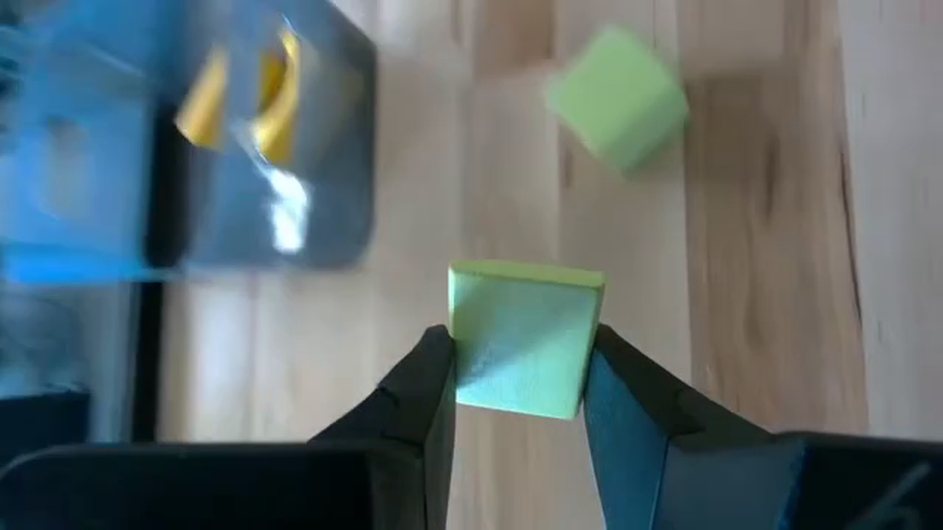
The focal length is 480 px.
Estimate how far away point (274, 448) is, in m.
0.036
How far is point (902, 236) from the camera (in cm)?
12.8
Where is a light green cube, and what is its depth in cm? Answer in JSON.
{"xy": [525, 339], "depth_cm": 9.3}
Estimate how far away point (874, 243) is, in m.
0.131
